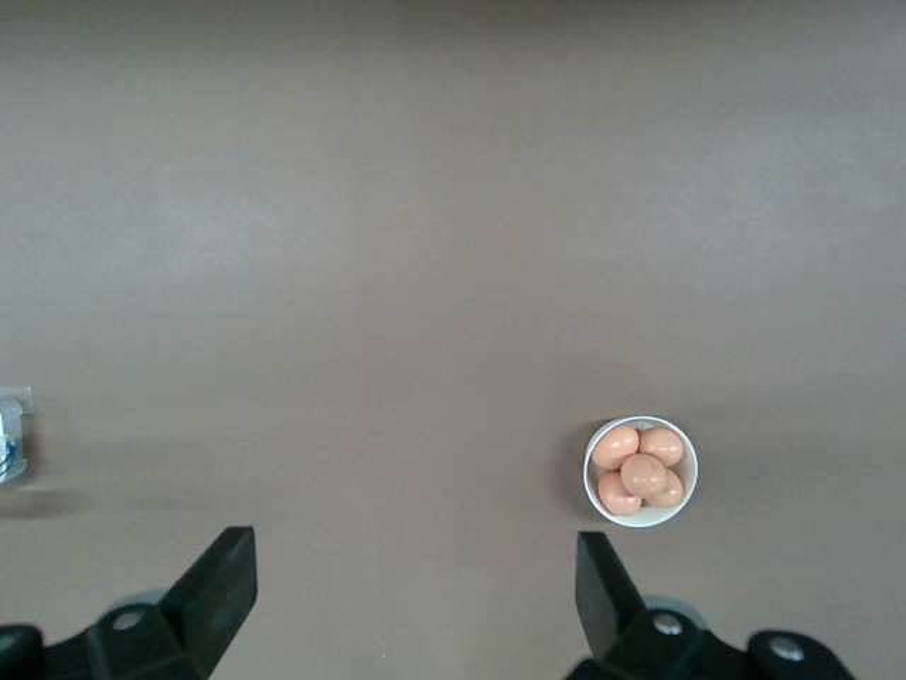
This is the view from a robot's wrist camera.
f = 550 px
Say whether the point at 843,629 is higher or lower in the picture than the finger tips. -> Lower.
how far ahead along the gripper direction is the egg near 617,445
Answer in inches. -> 15.4in.
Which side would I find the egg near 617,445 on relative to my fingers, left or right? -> Right.
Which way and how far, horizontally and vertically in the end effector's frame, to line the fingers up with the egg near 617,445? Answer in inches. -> 7.1in to the right / 3.7in down.
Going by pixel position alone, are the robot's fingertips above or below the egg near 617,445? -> Below.
